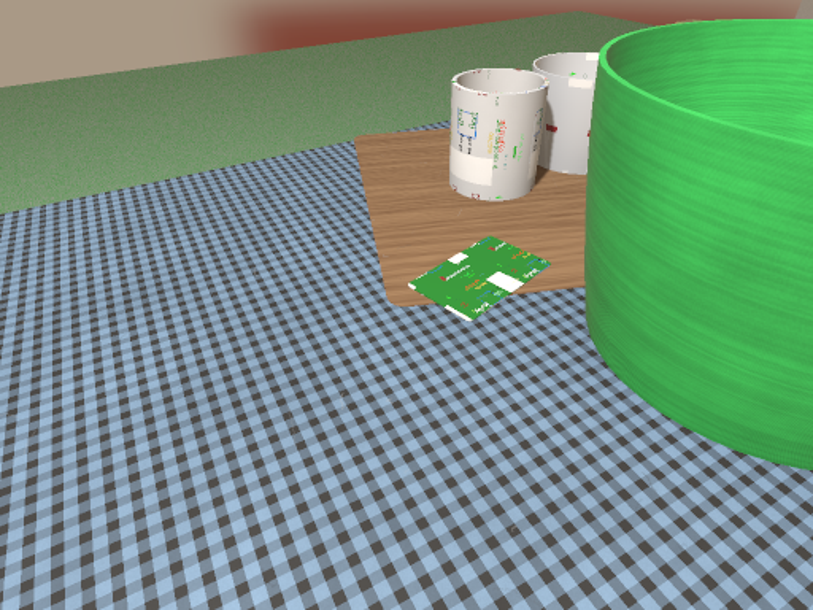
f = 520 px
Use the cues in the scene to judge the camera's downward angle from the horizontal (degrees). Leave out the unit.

38

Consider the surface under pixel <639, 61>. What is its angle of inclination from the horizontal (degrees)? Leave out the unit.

86

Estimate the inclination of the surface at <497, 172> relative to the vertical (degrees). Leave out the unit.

1

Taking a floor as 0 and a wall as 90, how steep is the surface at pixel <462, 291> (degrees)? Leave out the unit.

0

